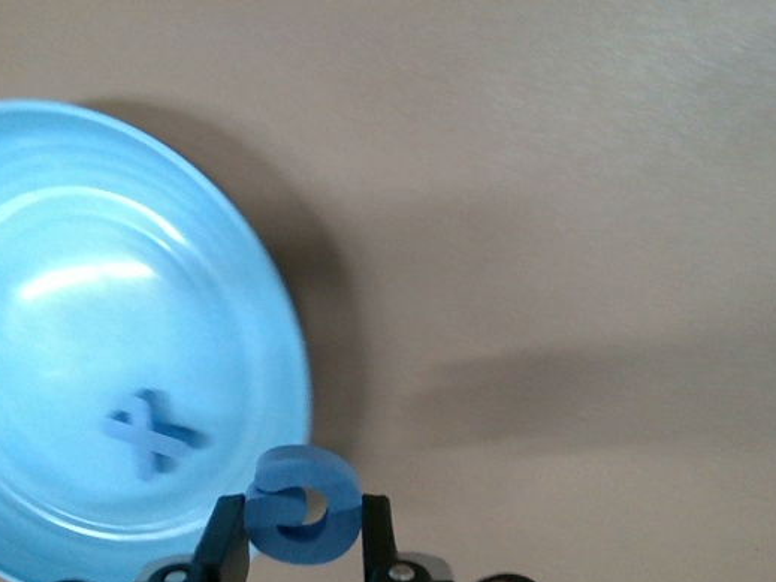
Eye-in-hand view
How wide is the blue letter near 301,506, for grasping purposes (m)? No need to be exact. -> 0.03 m
